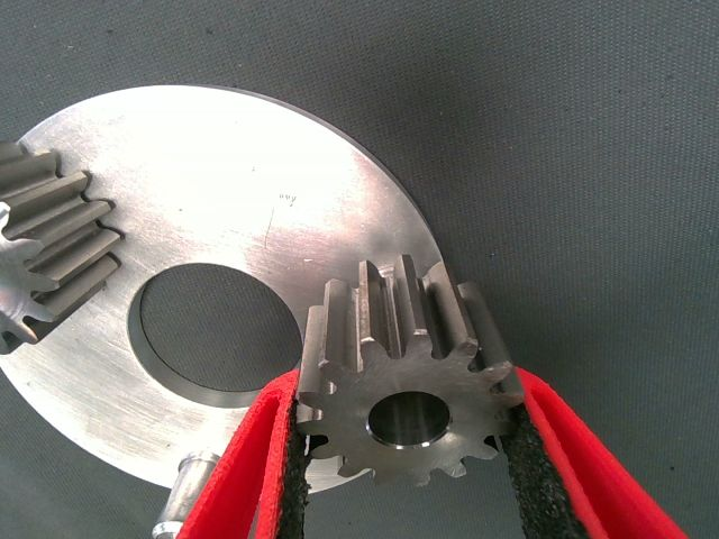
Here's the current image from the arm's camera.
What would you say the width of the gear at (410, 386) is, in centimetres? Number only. 4.0
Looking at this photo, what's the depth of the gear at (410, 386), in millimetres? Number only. 76
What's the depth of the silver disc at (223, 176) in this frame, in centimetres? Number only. 10.5
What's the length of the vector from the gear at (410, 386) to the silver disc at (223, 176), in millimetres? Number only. 67
